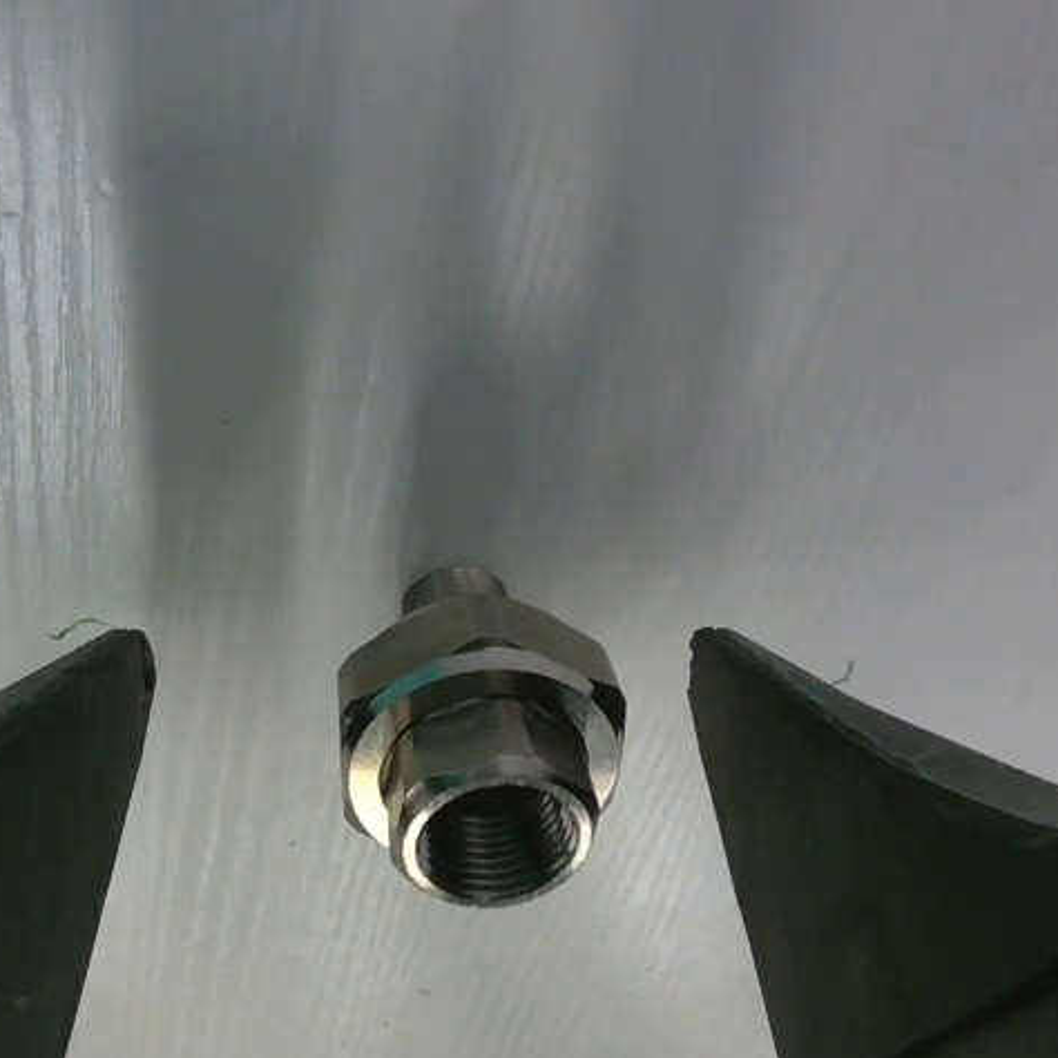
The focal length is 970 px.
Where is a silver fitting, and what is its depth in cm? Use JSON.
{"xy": [481, 693], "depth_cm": 12.7}
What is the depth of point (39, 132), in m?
0.123
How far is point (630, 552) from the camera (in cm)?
16.4
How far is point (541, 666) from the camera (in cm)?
12.7
